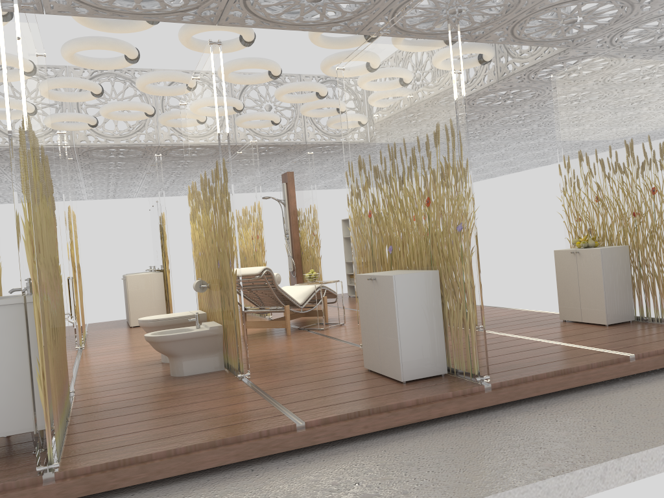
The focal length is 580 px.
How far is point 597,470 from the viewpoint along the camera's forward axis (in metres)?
2.67

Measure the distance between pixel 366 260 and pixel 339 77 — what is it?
1700 mm

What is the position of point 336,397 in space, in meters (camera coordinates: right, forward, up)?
(0.03, 3.62, -0.94)

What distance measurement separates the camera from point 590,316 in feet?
18.0

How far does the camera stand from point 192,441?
2.99 m

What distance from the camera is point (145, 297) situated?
8.85 meters

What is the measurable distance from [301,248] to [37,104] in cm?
727

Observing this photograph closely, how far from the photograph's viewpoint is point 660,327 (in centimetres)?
507

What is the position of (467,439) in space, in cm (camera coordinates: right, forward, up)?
(74, 315, -104)

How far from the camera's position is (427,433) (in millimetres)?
3303

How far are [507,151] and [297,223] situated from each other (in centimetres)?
553

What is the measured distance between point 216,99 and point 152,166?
17.7 ft

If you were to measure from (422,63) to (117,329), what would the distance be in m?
6.66

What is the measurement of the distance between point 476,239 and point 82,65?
4.45 meters

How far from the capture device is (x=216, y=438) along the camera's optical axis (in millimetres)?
3011

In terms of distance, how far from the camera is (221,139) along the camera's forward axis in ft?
15.1

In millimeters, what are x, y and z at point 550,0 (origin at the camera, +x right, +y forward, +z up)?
(1784, 4701, 2028)

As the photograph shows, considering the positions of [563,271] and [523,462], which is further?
[563,271]

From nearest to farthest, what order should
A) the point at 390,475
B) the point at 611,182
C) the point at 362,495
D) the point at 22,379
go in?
the point at 362,495 < the point at 390,475 < the point at 22,379 < the point at 611,182

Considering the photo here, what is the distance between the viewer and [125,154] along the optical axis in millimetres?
9511

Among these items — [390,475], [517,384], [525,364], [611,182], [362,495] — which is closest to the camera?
[362,495]

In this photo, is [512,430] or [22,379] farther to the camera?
[512,430]
